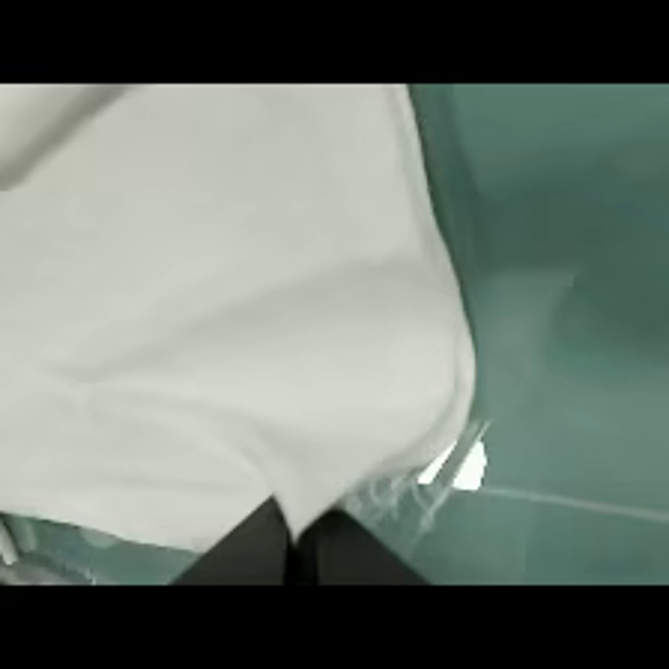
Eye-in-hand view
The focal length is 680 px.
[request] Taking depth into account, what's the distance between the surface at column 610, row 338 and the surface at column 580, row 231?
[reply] Approximately 1.0 in.
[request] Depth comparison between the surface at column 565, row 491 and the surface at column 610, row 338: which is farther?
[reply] I think the surface at column 565, row 491.
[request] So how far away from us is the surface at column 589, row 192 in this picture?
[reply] It's about 5.5 in away.
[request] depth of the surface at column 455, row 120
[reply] Looks like 6.0 in.
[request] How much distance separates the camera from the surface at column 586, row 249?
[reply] Looks like 5.8 in.
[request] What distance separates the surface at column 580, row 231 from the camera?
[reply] I'd say 5.7 in.
